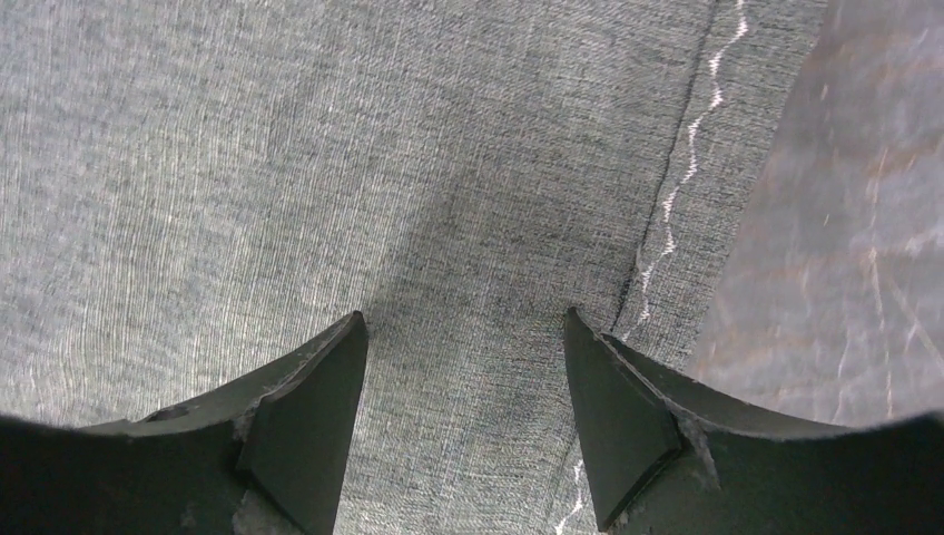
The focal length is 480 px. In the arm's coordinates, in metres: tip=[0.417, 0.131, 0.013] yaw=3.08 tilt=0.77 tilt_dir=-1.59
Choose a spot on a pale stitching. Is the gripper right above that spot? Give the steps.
Pale stitching: at (667, 251)
Spot straight below the gripper: (464, 321)
Error right in the picture: about 0.062 m
Error up in the picture: about 0.022 m
Picture right, in the arm's axes = (cos(yaw), sin(yaw)) = (cos(3.08), sin(3.08)) = (-0.998, 0.062)
Picture up, in the arm's axes = (-sin(yaw), cos(yaw)) = (-0.062, -0.998)
Move = error right * picture right + error up * picture up = 0.062 * (-0.998, 0.062) + 0.022 * (-0.062, -0.998) = (-0.063, -0.018) m
Target = tip + move = (0.417, 0.131) + (-0.063, -0.018) = (0.354, 0.113) m
Length of the move = sqrt((-0.063)^2 + (-0.018)^2) = 0.066 m
Lined up (within 0.02 m)? 0.066 >= 0.02, so no
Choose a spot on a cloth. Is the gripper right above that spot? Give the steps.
Cloth: at (286, 164)
Spot straight below the gripper: (464, 321)
Error right in the picture: about -0.055 m
Error up in the picture: about 0.049 m
Picture right, in the arm's axes = (cos(yaw), sin(yaw)) = (cos(3.08), sin(3.08)) = (-0.998, 0.062)
Picture up, in the arm's axes = (-sin(yaw), cos(yaw)) = (-0.062, -0.998)
Move = error right * picture right + error up * picture up = -0.055 * (-0.998, 0.062) + 0.049 * (-0.062, -0.998) = (0.052, -0.052) m
Target = tip + move = (0.417, 0.131) + (0.052, -0.052) = (0.469, 0.079) m
Length of the move = sqrt(0.052^2 + (-0.052)^2) = 0.074 m
Lined up (within 0.02 m)? 0.074 >= 0.02, so no
